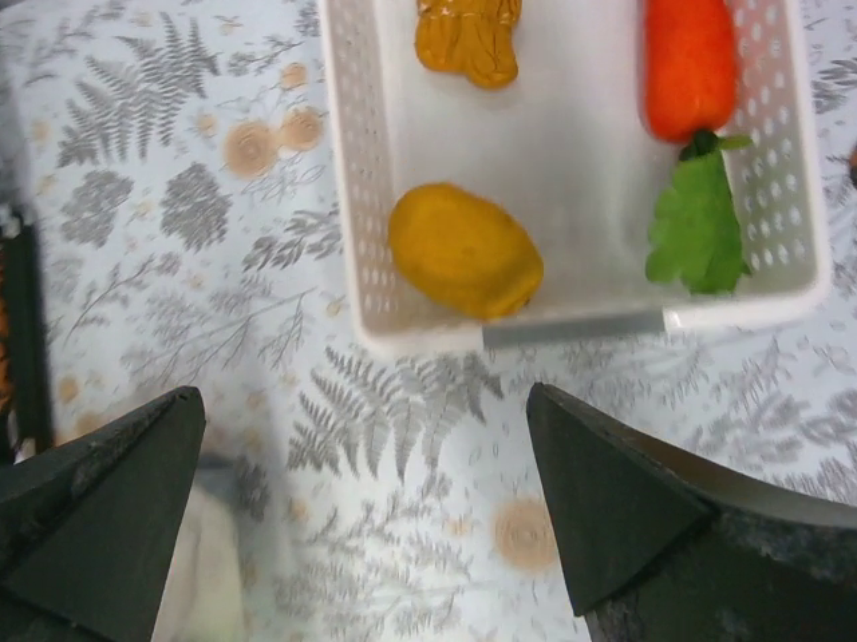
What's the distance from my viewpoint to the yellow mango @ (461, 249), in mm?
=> ~303 mm
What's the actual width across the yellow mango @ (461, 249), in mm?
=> ~60 mm
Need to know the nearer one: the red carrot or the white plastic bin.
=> the red carrot
